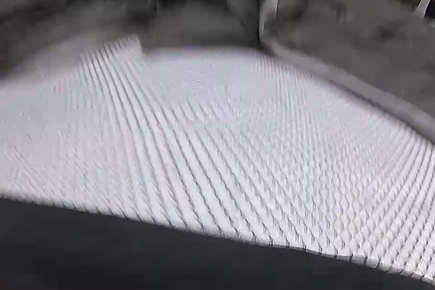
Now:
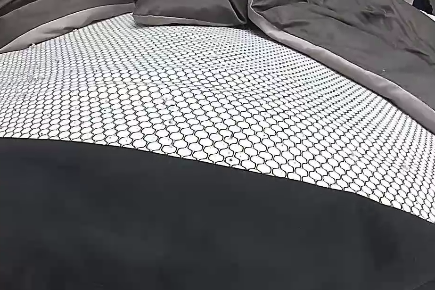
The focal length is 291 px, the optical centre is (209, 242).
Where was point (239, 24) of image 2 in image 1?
[250, 44]
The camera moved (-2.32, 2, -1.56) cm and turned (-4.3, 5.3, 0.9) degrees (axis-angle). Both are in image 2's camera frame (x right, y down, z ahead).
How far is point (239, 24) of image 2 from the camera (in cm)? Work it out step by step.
Match in image 1: (250, 44)
Lens distortion: too large to triangulate
Depth by eye ≈ 37.7 cm
